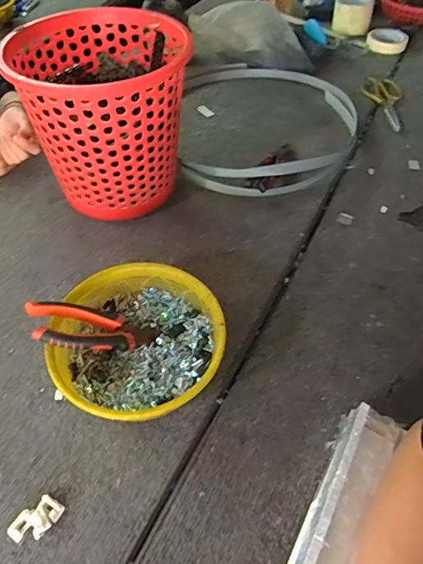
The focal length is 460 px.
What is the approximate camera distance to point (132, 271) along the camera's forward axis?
569mm

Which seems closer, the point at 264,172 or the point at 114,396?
the point at 114,396

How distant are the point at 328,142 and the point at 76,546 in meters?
0.74

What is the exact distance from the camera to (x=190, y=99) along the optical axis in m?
0.94

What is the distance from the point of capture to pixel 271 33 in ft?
3.12

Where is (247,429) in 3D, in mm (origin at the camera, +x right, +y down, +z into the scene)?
(39, 158, 516)

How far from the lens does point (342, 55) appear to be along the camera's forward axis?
1049 millimetres

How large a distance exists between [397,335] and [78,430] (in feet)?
1.31

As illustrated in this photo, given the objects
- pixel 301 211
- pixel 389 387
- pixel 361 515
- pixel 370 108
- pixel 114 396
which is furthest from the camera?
pixel 370 108

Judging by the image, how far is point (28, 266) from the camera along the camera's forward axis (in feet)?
2.12

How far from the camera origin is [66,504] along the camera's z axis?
0.47 m

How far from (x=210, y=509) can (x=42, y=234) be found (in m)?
0.44

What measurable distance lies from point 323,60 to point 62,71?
61.1cm

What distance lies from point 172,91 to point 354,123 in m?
0.44

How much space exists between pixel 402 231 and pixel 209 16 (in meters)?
0.62

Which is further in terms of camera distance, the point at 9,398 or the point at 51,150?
the point at 51,150

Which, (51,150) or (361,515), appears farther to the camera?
(51,150)

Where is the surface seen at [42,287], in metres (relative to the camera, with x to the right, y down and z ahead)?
(-0.234, 0.007, 0.629)

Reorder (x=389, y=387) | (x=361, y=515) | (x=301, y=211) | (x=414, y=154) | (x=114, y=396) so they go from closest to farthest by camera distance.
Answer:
1. (x=361, y=515)
2. (x=114, y=396)
3. (x=389, y=387)
4. (x=301, y=211)
5. (x=414, y=154)

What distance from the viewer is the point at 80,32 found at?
65.7cm

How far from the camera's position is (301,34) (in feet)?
3.40

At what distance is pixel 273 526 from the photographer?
0.46 meters

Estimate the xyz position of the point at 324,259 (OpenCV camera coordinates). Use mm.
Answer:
(165, -35, 674)
